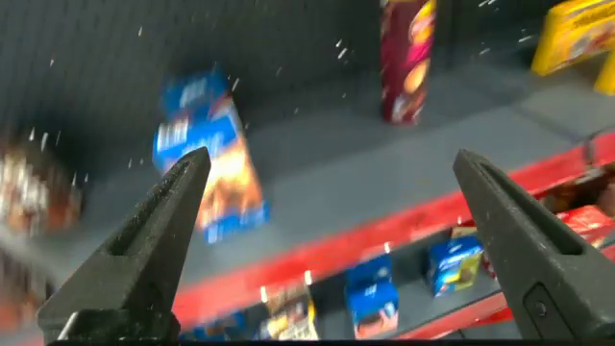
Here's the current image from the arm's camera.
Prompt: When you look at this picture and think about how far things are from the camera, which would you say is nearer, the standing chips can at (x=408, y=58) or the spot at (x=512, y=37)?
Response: The standing chips can at (x=408, y=58), by the look of it.

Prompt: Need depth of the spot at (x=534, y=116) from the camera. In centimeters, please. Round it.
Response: Somewhere near 47 centimeters.

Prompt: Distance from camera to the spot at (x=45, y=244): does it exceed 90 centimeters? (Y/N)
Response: N

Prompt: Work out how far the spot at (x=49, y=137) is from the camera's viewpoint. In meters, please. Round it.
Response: It's 0.46 meters away.

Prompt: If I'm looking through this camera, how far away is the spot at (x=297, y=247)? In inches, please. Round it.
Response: 14 inches or so.

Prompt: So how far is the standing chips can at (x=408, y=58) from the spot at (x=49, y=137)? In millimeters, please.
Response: Estimated: 519 millimeters.

